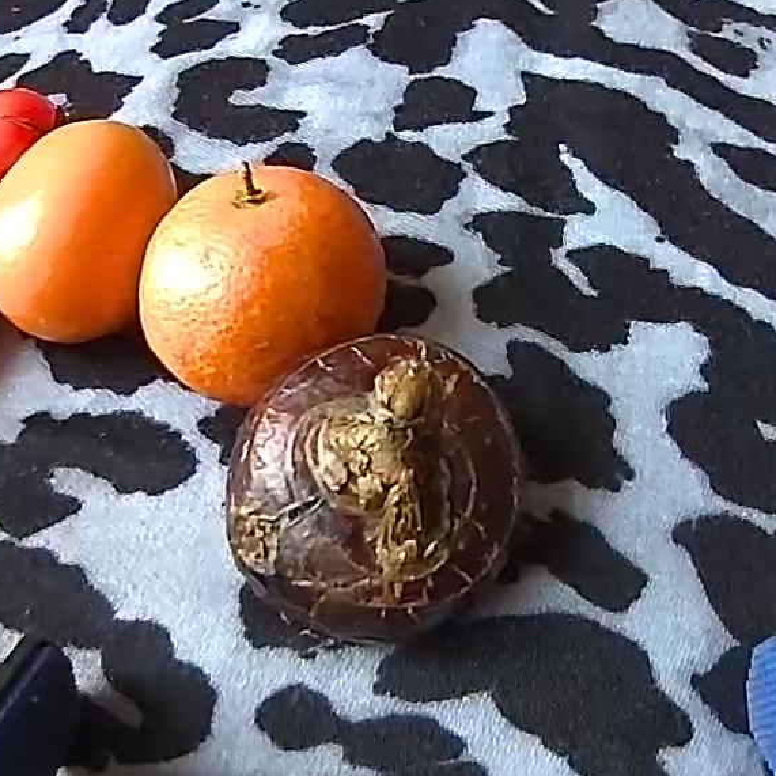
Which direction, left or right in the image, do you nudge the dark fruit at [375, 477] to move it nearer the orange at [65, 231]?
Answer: left
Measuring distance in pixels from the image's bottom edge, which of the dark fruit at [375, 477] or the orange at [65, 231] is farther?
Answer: the orange
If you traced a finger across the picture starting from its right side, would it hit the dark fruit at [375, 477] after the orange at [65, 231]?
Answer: no
